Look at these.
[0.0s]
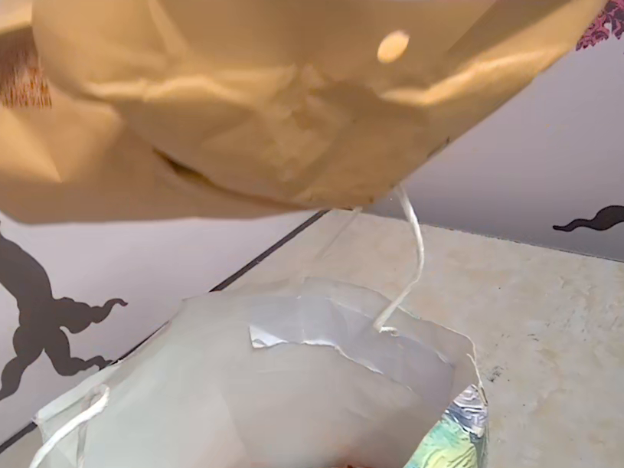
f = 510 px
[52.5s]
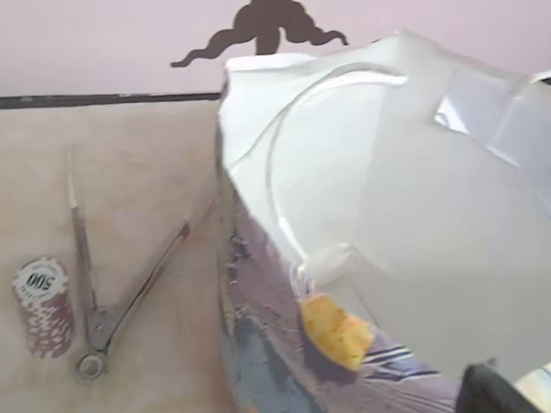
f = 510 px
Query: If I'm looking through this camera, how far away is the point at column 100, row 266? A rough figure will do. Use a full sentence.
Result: The distance between the camera and the point at column 100, row 266 comes out to 469 mm.
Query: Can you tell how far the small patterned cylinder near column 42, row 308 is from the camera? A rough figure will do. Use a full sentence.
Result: The distance between the camera and the small patterned cylinder near column 42, row 308 comes out to 366 mm.
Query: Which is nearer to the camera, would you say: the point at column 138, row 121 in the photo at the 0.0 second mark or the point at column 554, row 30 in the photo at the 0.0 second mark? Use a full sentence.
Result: Measured from the camera, the closer of the point at column 138, row 121 in the photo at the 0.0 second mark and the point at column 554, row 30 in the photo at the 0.0 second mark is the point at column 138, row 121 in the photo at the 0.0 second mark.
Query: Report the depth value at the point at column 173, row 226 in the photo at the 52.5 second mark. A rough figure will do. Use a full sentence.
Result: The estimated depth of the point at column 173, row 226 in the photo at the 52.5 second mark from the camera is 516 mm.
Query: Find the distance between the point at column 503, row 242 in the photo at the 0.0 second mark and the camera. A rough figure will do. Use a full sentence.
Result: The point at column 503, row 242 in the photo at the 0.0 second mark is at a depth of 820 mm.
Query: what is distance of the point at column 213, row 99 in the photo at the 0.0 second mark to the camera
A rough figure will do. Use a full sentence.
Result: Along the camera's viewing axis, the point at column 213, row 99 in the photo at the 0.0 second mark is 139 mm out.
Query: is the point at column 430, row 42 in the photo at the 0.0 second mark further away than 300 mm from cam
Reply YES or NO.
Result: NO.
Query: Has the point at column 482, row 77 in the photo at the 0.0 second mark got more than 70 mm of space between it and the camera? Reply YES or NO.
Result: YES.
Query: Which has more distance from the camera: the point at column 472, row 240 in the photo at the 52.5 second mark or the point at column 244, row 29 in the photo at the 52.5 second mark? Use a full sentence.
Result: Between the point at column 244, row 29 in the photo at the 52.5 second mark and the point at column 472, row 240 in the photo at the 52.5 second mark, the object deeper in the scene is the point at column 244, row 29 in the photo at the 52.5 second mark.
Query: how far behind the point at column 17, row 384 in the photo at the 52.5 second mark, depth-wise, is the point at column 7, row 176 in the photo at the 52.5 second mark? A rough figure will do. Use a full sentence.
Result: The depth of the point at column 7, row 176 in the photo at the 52.5 second mark exceeds that of the point at column 17, row 384 in the photo at the 52.5 second mark by 125 mm.
